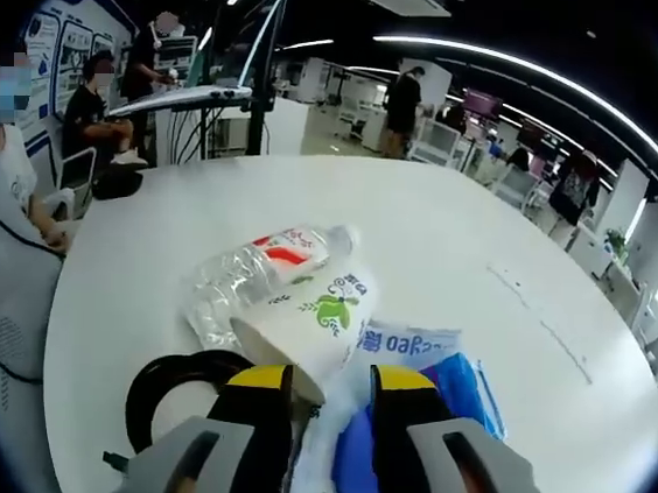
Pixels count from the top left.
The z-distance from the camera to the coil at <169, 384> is 0.120 m.
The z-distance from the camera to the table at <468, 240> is 0.398 m.
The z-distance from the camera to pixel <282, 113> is 1.793 m.
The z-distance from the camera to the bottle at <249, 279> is 0.159 m.
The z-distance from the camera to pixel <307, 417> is 0.127 m.
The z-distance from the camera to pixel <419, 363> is 0.168 m.
